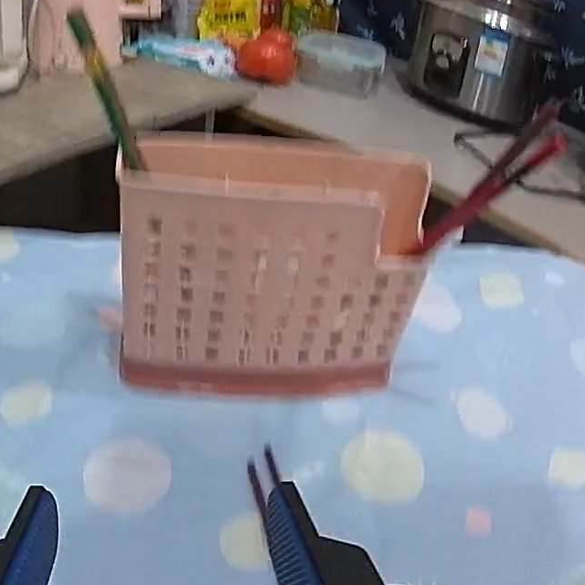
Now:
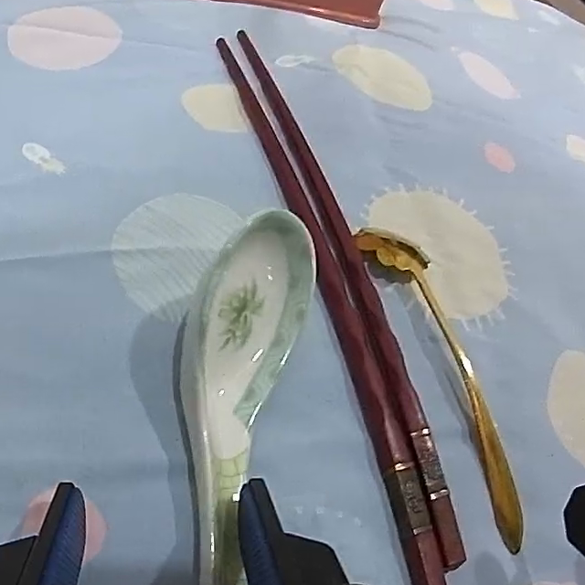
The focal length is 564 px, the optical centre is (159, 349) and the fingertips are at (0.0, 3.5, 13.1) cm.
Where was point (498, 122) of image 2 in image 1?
[485, 473]
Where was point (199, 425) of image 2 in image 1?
out of view
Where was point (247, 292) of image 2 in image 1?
out of view
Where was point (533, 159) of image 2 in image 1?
[511, 509]
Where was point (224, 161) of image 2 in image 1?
out of view
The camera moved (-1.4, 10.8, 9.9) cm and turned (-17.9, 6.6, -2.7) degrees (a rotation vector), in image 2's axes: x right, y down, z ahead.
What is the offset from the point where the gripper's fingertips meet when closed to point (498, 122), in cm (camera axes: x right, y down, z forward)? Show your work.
Same point in image 1: (485, 473)
Lens distortion: too large to triangulate
Depth by eye ≈ 24.4 cm
Right of the camera ≈ 18.1 cm
Down from the camera ≈ -12.2 cm
From the fingertips = (right, down, depth) - fingertips = (18.1, -12.2, 24.4) - (0.0, 3.5, 13.1) = (18.1, -15.7, 11.3) cm
Would closing now pinch that exact spot? no
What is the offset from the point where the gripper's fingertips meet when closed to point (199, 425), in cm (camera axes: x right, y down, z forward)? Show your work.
Same point in image 1: out of view, so can't triangulate
Depth by eye ≈ 13.3 cm
Right of the camera = (x - centre x) · depth / focal length = (199 - 159) · 13.3 / 564 = 0.9 cm
Down from the camera = (y - centre y) · depth / focal length = (425 - 349) · 13.3 / 564 = 1.8 cm
From the fingertips = (right, down, depth) - fingertips = (0.9, 1.8, 13.3) - (0.0, 3.5, 13.1) = (0.9, -1.7, 0.2) cm
Would closing now pinch that exact spot? maybe
